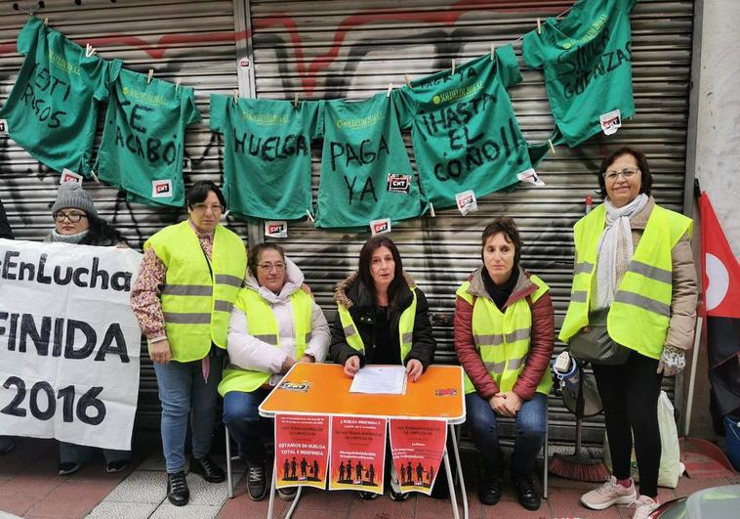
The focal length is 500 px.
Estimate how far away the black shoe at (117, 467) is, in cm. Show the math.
Edges: (105, 468), (128, 465)
True size across the line of sight ≈ 18.3 cm
Size in pixels = sqrt((128 - 105)^2 + (468 - 465)^2) = 23 px
Depth = focal length * true size / size in pixels = 500 * 18.3 / 23 = 397.8 cm
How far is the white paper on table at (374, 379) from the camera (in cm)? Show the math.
Edges: (351, 381), (406, 381)
True size across the line of sight ≈ 34.0 cm
Size in pixels = 406 - 351 = 55 px
Depth = focal length * true size / size in pixels = 500 * 34.0 / 55 = 309.1 cm
